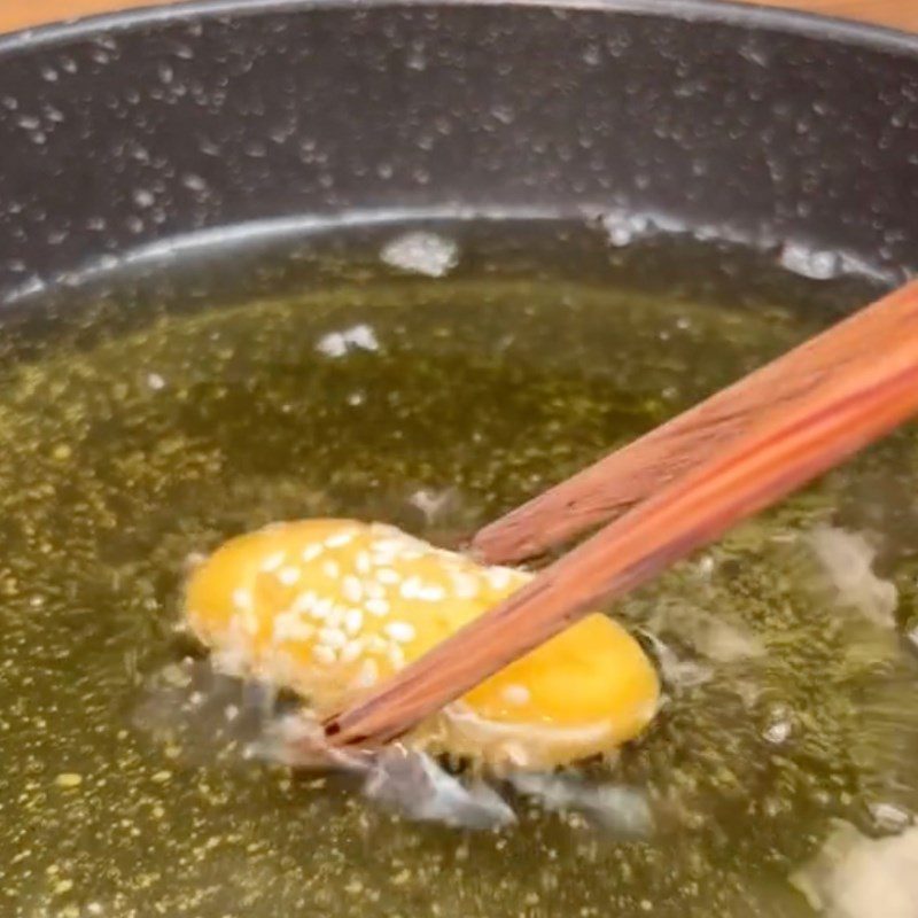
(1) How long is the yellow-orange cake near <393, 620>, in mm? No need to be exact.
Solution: 56
